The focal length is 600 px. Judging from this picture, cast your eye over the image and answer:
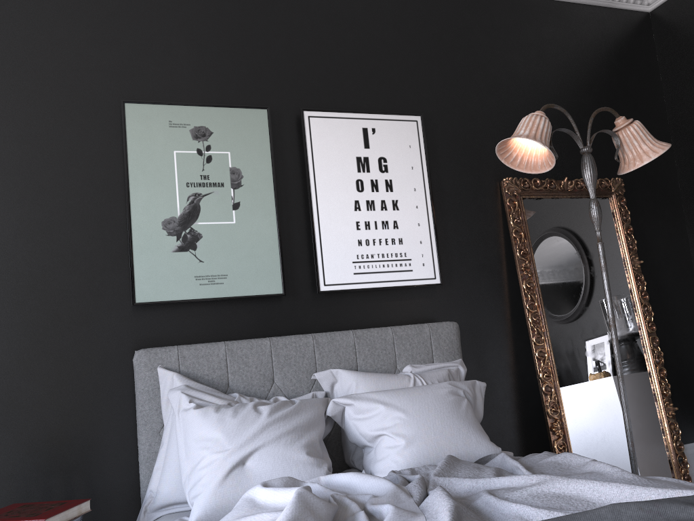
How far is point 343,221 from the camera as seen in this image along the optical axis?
345 centimetres

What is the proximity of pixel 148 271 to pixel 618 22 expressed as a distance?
3.85 m

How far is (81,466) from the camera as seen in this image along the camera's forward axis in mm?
2864

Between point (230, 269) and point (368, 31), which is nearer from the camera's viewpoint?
point (230, 269)

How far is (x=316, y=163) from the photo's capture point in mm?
3451

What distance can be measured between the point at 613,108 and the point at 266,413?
11.2ft

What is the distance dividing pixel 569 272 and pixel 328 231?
164 centimetres

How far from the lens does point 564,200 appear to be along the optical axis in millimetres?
4027

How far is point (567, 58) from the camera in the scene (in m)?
4.28

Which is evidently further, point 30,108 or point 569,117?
point 569,117

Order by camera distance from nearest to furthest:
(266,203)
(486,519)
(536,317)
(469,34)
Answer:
1. (486,519)
2. (266,203)
3. (536,317)
4. (469,34)

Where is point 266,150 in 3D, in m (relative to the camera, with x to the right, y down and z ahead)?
(-0.45, -0.68, 3.36)

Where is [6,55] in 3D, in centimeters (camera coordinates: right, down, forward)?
(-171, -109, 303)

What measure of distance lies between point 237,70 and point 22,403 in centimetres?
207

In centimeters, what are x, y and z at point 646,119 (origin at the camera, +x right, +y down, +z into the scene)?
(221, -113, 445)

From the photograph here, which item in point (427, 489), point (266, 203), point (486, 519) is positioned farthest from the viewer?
point (266, 203)

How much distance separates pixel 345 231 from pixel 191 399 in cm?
131

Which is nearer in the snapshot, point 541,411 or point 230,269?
point 230,269

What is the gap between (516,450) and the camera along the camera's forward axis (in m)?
3.66

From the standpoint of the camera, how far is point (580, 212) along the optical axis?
4.05 metres

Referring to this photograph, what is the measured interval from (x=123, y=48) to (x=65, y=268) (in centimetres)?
122

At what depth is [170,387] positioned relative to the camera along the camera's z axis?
9.23 ft

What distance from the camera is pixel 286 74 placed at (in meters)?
3.53
